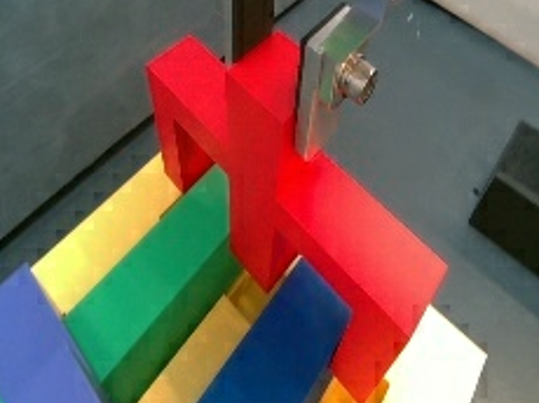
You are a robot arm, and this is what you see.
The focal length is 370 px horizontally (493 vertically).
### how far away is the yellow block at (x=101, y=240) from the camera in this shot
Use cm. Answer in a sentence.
Looking through the camera, the yellow block at (x=101, y=240) is about 23.8 centimeters away.

